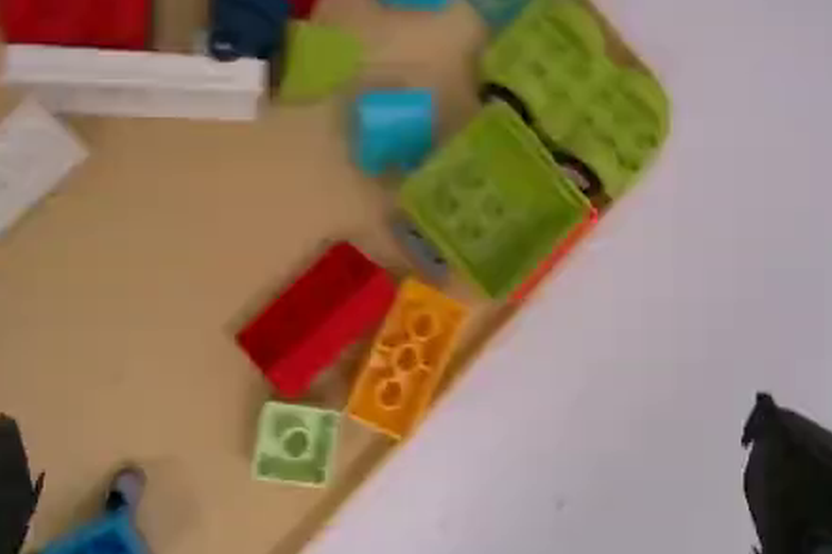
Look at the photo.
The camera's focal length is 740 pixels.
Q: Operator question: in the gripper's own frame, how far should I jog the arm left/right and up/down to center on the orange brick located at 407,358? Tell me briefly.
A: You'd move 0.8 cm to the right and 13.7 cm down.
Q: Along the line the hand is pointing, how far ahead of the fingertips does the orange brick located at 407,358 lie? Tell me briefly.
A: 18.6 cm from the fingertips.
